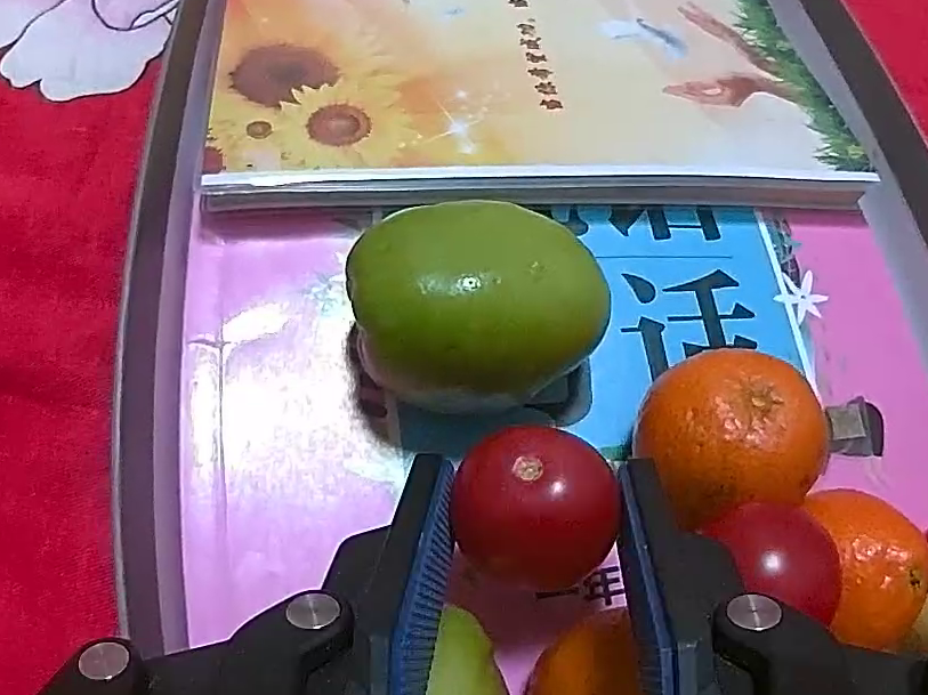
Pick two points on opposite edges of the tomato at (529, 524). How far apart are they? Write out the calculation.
Physical size ≈ 2.8 cm
Endpoints: (510, 585), (561, 429)
Apparent size = √((561 - 510)² + (585 - 429)²) = 164 px
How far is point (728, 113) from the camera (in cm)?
21.4
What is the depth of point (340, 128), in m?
0.171
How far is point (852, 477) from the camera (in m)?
0.176
